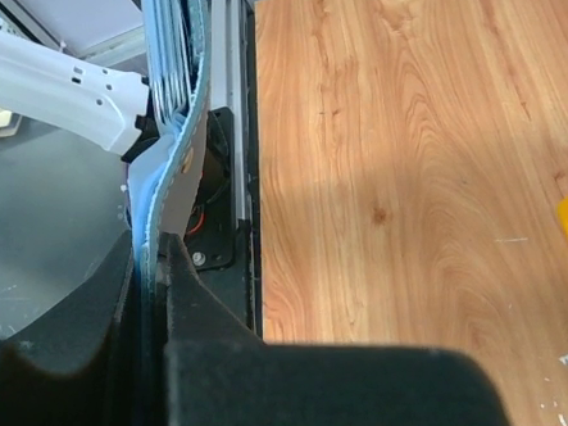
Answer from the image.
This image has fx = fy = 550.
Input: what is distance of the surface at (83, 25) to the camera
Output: 772 mm
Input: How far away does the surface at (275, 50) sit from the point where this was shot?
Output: 664 mm
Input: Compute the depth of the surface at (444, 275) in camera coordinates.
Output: 483 mm
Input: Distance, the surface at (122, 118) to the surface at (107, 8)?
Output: 385 mm
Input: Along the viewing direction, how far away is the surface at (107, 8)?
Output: 751 mm
